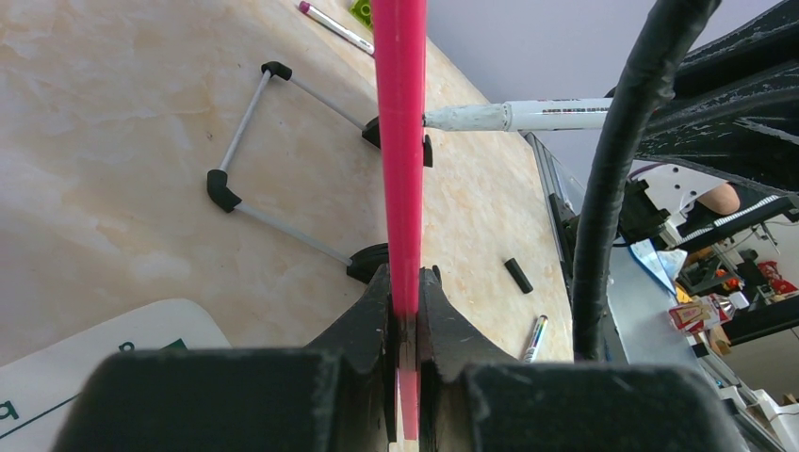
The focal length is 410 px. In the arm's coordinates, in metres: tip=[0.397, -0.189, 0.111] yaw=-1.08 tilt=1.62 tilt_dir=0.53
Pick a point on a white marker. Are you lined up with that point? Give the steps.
White marker: at (567, 113)
Where the gripper would land if lowered straight down: (282, 369)
Gap right in the image ≈ 0.015 m
Gap up in the image ≈ 0.037 m
Image right, in the arm's axes = (cos(yaw), sin(yaw)) = (cos(-1.08), sin(-1.08)) = (0.471, -0.882)
Image up, in the arm's axes = (-sin(yaw), cos(yaw)) = (0.882, 0.471)
Move = gap right * image right + gap up * image up = 0.015 * (0.471, -0.882) + 0.037 * (0.882, 0.471) = (0.040, 0.004) m
Target = tip + move = (0.397, -0.189) + (0.040, 0.004) = (0.437, -0.185) m
Distance to move = sqrt(0.040^2 + 0.004^2) = 0.040 m
Lined up (within 0.02 m)? 0.040 >= 0.02, so no
